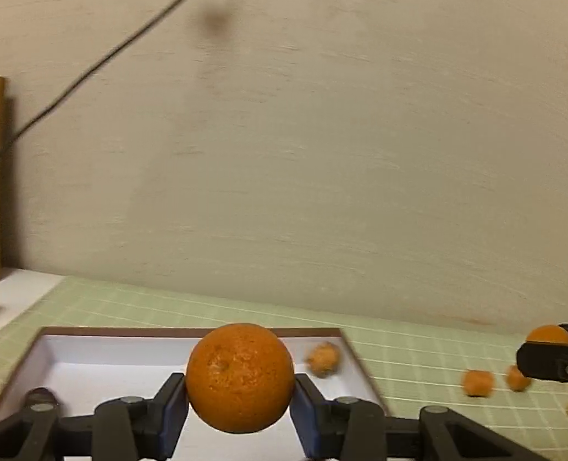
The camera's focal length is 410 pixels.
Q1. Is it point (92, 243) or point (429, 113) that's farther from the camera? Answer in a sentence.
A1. Point (92, 243) is more distant.

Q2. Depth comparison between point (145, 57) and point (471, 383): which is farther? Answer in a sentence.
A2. Point (145, 57) lies farther out.

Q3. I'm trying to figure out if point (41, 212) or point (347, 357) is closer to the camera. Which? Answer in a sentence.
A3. Point (347, 357) is nearer the lens.

